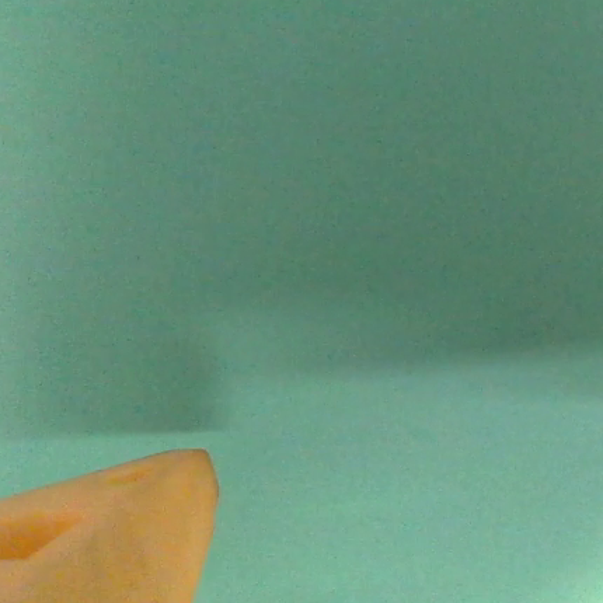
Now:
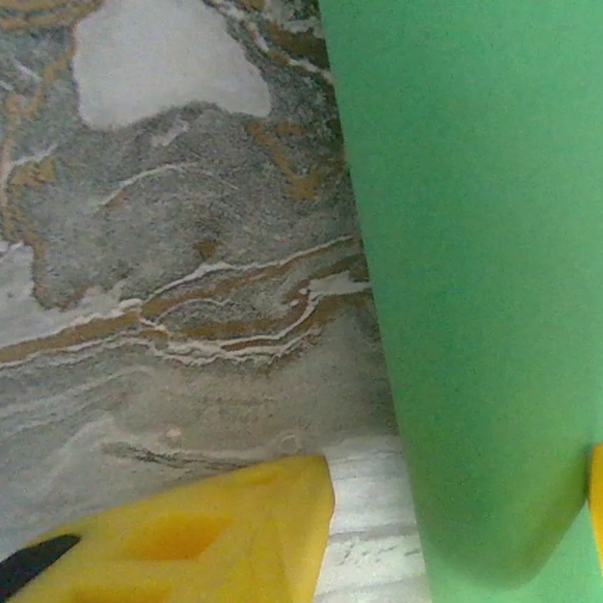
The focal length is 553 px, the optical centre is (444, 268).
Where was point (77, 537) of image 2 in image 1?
on the gripper
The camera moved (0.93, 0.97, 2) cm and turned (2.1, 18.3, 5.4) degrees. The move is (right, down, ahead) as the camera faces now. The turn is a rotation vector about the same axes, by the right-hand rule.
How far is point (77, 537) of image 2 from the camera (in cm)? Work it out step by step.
In image 1: it moves with the camera, so can't triangulate
Depth ≈ 6.4 cm
